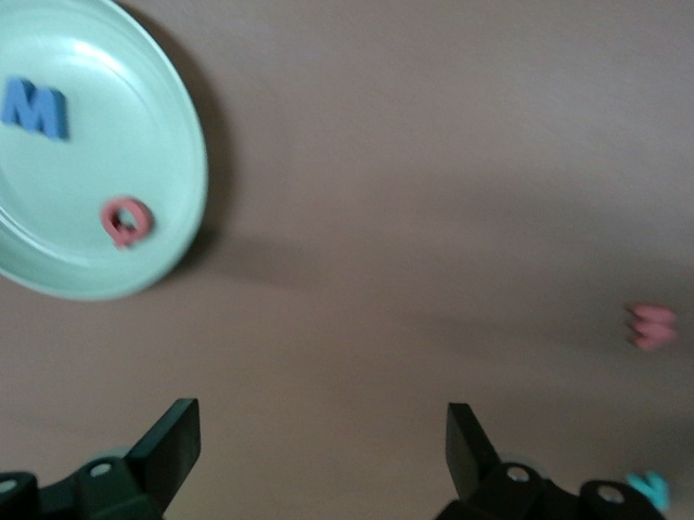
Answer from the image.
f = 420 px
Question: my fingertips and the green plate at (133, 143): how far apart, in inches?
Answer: 8.9 inches

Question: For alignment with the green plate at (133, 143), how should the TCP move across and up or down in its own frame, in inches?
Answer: left: 5.2 inches and up: 5.2 inches

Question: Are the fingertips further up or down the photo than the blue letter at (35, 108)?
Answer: down

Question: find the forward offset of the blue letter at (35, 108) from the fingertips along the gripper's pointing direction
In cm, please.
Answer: 11.5 centimeters

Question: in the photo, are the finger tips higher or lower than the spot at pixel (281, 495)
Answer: higher

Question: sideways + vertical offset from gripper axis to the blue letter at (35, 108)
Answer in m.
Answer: left: 0.191 meters and up: 0.152 meters

